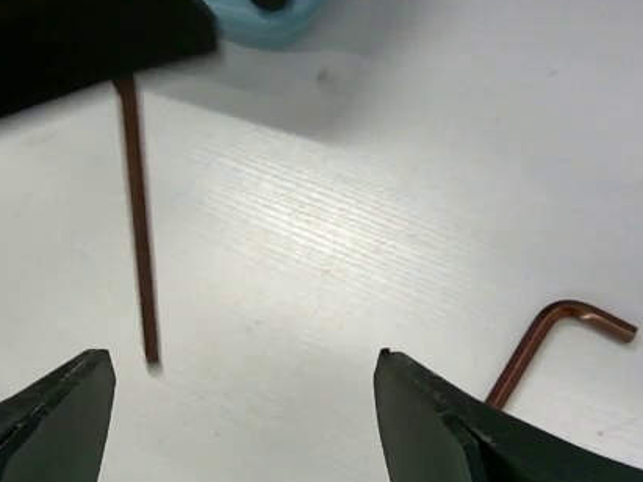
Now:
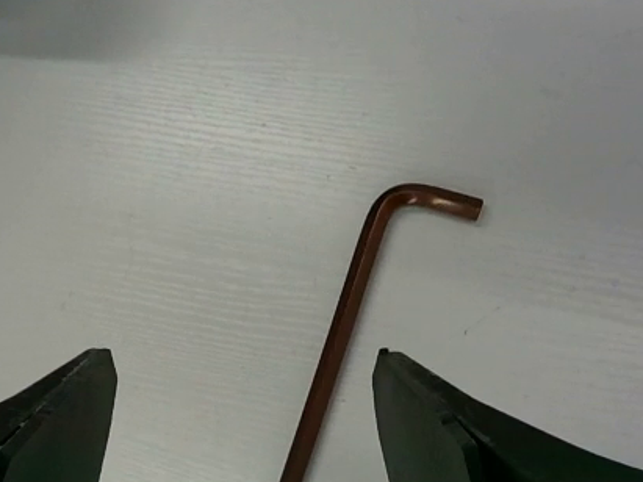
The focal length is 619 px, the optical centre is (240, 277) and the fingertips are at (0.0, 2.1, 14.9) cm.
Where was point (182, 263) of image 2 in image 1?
[362, 320]
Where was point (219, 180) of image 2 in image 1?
[410, 261]
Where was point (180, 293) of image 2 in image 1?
[355, 344]
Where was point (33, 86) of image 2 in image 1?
[268, 151]
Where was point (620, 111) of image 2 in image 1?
out of view
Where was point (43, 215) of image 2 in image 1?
[249, 254]
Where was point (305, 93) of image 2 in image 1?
[497, 209]
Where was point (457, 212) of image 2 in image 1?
[614, 332]
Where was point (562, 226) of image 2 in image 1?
out of view
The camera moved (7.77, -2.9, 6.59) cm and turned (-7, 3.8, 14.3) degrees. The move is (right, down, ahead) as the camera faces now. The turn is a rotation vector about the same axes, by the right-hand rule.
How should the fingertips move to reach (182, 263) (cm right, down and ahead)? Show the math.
Same point in image 1: (362, 320)
Lens distortion: small
Corrected for the turn = (362, 320) rotated by (7, -3.8, -14.3) degrees = (318, 219)
Parallax in x = 318 - 182 = 136 px
Pixels from centre = 318 - 240 = 78 px
Depth = (focal length * move right - pixels from centre * move ahead) / parallax = (619 * 7.77 - 78 * 6.59) / 136 = (4809.63 - 514.02) / 136 = 4295.61 / 136 = 31.6 cm
Right of the camera = (x - centre x) * depth / focal length = (182 - 240) * 31.6 / 619 = -3.0 cm
Down from the camera = (y - centre y) * depth / focal length = (263 - 277) * 31.6 / 619 = -0.7 cm
From the fingertips = (right, down, depth) - fingertips = (-3.0, -0.7, 31.6) - (0.0, 2.1, 14.9) = (-3.0, -2.8, 16.7) cm
Between the fingers? no
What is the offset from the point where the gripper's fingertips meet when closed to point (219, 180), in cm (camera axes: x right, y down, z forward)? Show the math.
Same point in image 1: (410, 261)
Lens distortion: small
Corrected for the turn = (410, 261) rotated by (7, -3.8, -14.3) degrees = (351, 150)
Parallax in x = 351 - 219 = 132 px
Pixels from centre = 351 - 240 = 111 px
Depth = (focal length * move right - pixels from centre * move ahead) / parallax = (619 * 7.77 - 111 * 6.59) / 132 = (4809.63 - 731.49) / 132 = 4078.14 / 132 = 30.9 cm
Right of the camera = (x - centre x) * depth / focal length = (219 - 240) * 30.9 / 619 = -1.0 cm
Down from the camera = (y - centre y) * depth / focal length = (180 - 277) * 30.9 / 619 = -4.8 cm
From the fingertips = (right, down, depth) - fingertips = (-1.0, -4.8, 30.9) - (0.0, 2.1, 14.9) = (-1.0, -6.9, 16.0) cm
Between the fingers? no
